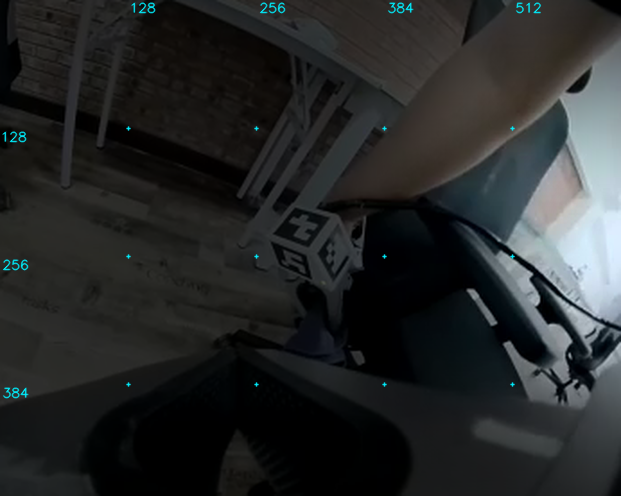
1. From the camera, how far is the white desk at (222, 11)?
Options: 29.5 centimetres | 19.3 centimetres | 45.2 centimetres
45.2 centimetres
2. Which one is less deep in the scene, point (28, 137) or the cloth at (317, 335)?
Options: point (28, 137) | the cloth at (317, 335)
the cloth at (317, 335)
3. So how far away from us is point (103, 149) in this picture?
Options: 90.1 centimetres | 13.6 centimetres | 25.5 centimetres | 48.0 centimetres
90.1 centimetres
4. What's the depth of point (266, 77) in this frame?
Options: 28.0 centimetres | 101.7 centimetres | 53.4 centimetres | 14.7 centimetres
101.7 centimetres
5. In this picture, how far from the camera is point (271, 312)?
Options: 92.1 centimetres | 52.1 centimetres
92.1 centimetres
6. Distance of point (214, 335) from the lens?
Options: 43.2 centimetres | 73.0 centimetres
73.0 centimetres
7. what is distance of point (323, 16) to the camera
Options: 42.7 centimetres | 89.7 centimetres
89.7 centimetres
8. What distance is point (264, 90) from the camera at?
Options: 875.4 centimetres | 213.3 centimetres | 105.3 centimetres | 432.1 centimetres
105.3 centimetres
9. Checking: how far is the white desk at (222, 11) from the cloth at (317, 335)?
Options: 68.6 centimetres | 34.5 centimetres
68.6 centimetres
